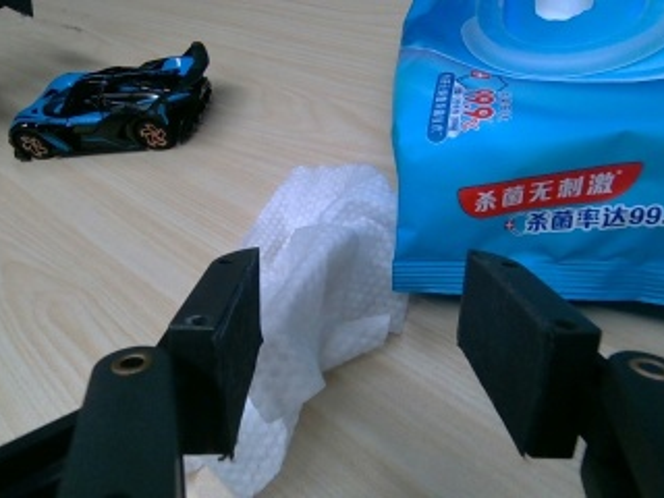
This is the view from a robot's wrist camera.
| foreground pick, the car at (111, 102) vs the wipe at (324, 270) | The wipe |
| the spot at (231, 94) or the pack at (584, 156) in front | The pack at (584, 156) |
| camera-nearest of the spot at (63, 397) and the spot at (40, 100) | The spot at (63, 397) |
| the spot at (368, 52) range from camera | 30.6 cm |
